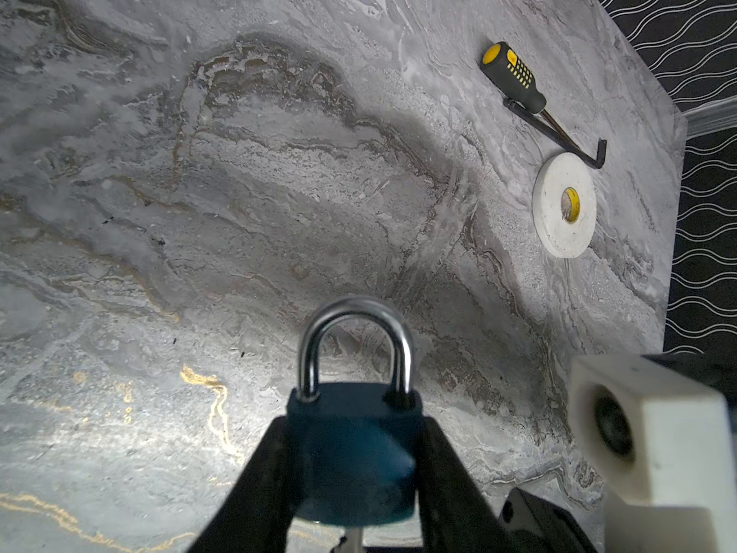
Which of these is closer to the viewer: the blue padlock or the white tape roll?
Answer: the blue padlock
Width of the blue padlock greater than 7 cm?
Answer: no
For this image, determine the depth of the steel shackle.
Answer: about 8.1 cm
